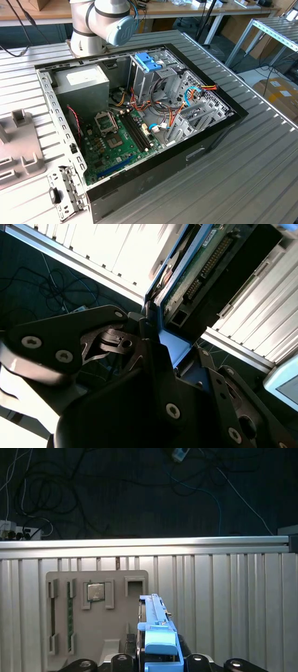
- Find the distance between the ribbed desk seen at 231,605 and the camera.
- Maybe 46.5 centimetres.
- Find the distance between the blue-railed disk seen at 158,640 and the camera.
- Maybe 11.4 centimetres.
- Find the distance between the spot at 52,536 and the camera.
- Maybe 123.0 centimetres.
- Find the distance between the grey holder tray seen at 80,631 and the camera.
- Maybe 43.1 centimetres.
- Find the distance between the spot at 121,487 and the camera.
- Maybe 125.8 centimetres.
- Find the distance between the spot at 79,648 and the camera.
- Maybe 43.1 centimetres.
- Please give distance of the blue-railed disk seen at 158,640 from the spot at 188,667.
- Just about 2.0 centimetres.
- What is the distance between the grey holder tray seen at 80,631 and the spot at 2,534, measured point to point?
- The distance is about 103.4 centimetres.
